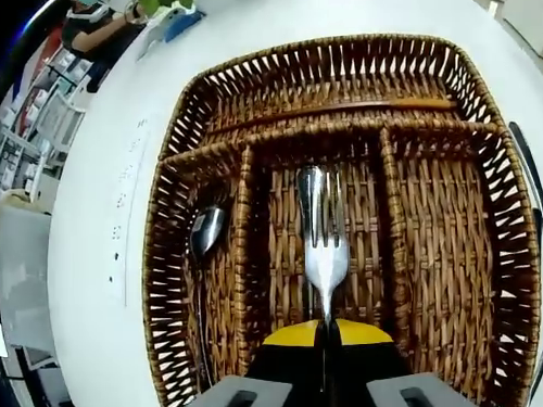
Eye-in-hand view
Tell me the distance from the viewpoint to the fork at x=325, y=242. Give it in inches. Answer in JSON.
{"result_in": 4.8}
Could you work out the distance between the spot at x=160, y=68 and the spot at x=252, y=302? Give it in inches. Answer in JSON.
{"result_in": 18.6}
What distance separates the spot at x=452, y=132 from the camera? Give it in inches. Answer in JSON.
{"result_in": 4.0}
